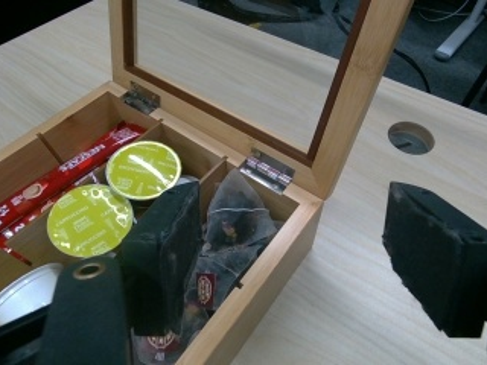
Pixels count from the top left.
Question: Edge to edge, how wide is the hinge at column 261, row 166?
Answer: 2.0cm

